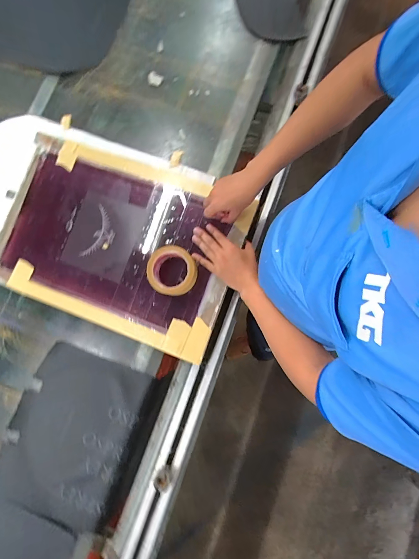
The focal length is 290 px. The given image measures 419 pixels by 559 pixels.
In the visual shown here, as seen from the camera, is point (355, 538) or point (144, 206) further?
point (355, 538)

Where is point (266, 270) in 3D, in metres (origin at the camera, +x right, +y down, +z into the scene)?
(0.099, -0.016, 0.496)

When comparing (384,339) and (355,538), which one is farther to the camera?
(355,538)

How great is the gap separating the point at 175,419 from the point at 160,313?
24.9 cm

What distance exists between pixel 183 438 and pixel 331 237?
55.9 centimetres

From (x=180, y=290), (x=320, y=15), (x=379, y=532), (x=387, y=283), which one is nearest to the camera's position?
(x=387, y=283)

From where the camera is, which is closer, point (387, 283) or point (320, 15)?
point (387, 283)

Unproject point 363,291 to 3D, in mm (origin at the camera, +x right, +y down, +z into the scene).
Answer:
(144, 11, 267)

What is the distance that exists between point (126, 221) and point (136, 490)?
2.049ft

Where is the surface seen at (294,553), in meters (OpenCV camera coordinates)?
(0.376, 1.213, 1.262)

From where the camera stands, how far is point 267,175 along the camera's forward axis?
52.9 cm

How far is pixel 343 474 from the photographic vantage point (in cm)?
130.0

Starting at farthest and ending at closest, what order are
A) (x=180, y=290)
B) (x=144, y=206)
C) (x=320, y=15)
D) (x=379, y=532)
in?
1. (x=379, y=532)
2. (x=320, y=15)
3. (x=144, y=206)
4. (x=180, y=290)

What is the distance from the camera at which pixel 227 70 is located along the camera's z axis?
791 millimetres

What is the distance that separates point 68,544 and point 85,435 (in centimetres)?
22.7

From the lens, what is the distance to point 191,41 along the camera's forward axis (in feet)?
2.612

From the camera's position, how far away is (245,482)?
132.6 cm

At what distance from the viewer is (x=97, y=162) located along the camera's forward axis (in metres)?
0.695

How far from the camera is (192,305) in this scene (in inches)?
25.45

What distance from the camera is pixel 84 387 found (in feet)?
2.261

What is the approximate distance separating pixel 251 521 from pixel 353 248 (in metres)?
1.508

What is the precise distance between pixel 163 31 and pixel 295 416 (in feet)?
5.169

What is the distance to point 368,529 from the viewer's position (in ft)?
4.113
